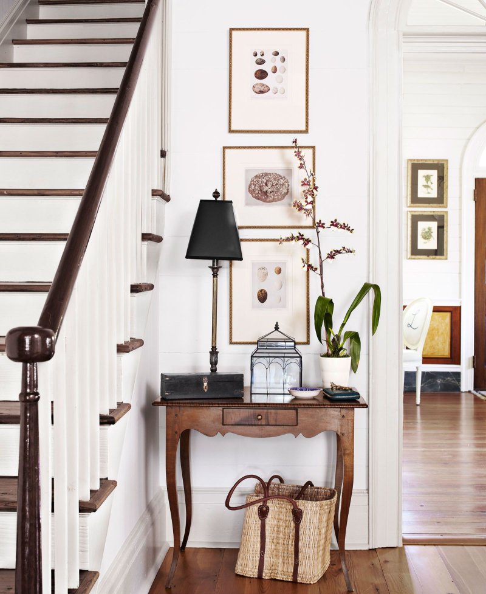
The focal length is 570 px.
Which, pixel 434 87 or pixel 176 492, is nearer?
pixel 176 492

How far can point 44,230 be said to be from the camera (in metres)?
2.45

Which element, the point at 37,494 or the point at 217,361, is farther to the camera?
the point at 217,361

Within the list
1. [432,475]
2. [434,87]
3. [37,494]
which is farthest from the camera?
[434,87]

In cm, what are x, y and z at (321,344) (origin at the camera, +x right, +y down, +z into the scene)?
(38, 23, 276)

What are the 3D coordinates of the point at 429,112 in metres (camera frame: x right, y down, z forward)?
(1.99, -1.97, 6.10)

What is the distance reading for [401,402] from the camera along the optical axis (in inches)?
110

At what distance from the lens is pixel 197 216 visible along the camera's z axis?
2535 millimetres

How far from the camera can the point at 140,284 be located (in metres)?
2.13

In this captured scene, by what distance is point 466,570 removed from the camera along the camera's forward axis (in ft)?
8.09

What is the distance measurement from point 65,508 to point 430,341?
5.50 meters

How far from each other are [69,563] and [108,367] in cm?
57

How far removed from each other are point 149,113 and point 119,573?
1.77m

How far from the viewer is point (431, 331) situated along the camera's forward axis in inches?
245

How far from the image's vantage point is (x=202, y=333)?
2.85m

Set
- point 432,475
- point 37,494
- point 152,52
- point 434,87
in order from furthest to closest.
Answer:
point 434,87
point 432,475
point 152,52
point 37,494

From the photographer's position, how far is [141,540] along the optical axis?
2.35m

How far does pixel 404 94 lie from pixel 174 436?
496 centimetres

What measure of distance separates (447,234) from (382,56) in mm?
3796

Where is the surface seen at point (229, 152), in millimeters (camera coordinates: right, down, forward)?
(-65, -716, 2824)

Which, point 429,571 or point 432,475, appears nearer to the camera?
point 429,571

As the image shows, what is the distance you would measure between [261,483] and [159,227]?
49.5 inches

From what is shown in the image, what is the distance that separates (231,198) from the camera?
9.29 feet
